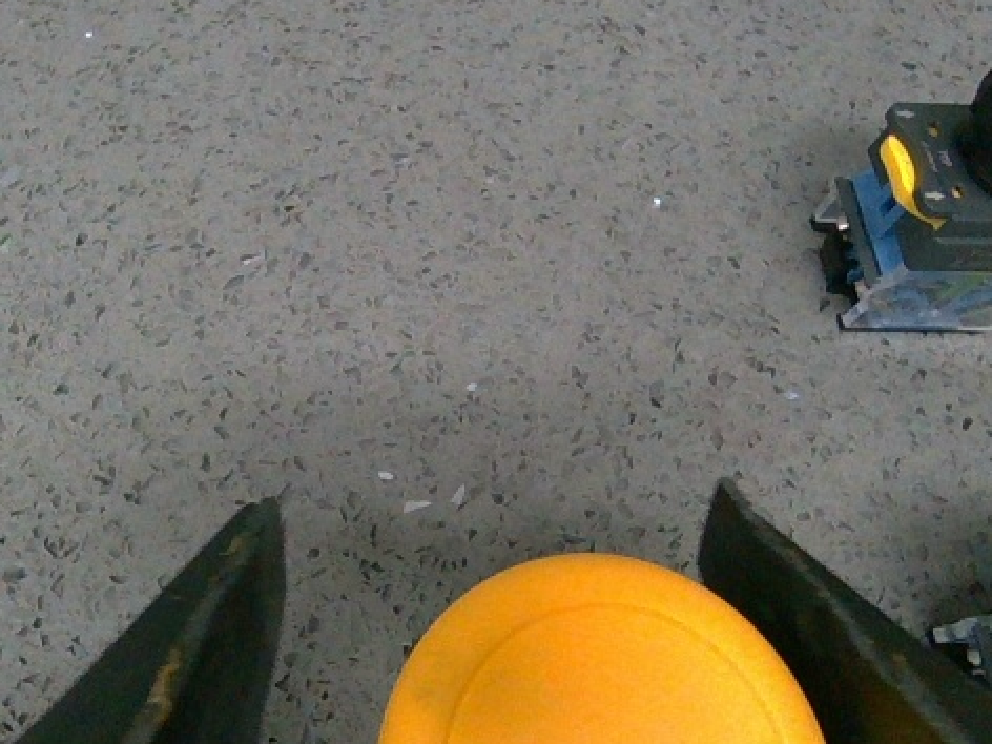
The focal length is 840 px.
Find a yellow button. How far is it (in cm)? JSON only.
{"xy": [593, 692], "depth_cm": 6.8}
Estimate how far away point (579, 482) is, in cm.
15.6
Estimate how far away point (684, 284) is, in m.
0.177
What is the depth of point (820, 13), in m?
0.217
